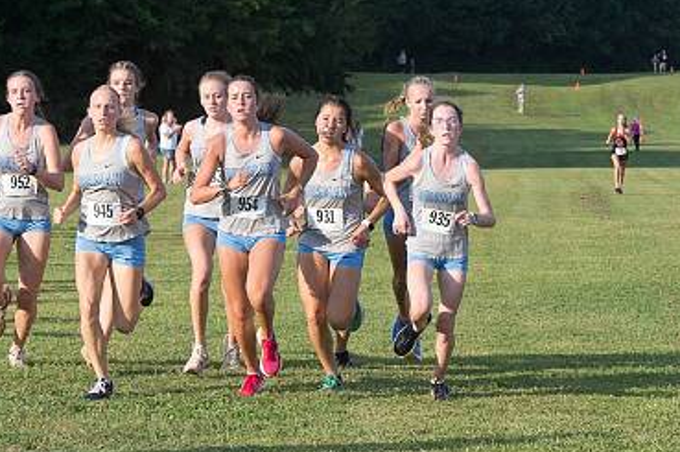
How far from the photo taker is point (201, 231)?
12.0m

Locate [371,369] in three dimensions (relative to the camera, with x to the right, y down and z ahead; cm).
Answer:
(23, 108, 1230)

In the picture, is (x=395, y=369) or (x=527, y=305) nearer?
(x=395, y=369)

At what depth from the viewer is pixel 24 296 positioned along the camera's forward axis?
11793 millimetres

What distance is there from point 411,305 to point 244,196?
1.35m

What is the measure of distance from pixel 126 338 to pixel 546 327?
12.9 ft

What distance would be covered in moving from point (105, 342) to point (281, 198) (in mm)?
1548

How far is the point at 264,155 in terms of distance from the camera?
11.0 metres

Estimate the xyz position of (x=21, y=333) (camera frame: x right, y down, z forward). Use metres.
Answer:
(-2.34, 0.79, 11.93)

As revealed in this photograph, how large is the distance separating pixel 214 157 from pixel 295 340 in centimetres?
318

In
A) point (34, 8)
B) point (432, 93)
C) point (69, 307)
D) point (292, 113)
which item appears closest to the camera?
point (432, 93)

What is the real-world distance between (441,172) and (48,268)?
9.71 m

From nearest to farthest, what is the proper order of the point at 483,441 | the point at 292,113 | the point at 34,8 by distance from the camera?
1. the point at 483,441
2. the point at 34,8
3. the point at 292,113

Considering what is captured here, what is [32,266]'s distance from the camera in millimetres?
11624

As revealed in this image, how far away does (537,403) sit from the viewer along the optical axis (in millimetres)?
10891

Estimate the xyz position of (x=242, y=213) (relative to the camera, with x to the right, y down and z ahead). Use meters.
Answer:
(-0.66, -0.09, 11.06)

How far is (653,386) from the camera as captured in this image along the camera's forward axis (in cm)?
1176

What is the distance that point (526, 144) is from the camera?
64.8 meters

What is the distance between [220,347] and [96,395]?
284 centimetres

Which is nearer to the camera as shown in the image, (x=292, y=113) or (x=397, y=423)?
(x=397, y=423)

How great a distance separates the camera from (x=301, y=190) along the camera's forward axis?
11.5 m

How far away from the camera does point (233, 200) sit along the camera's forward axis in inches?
435
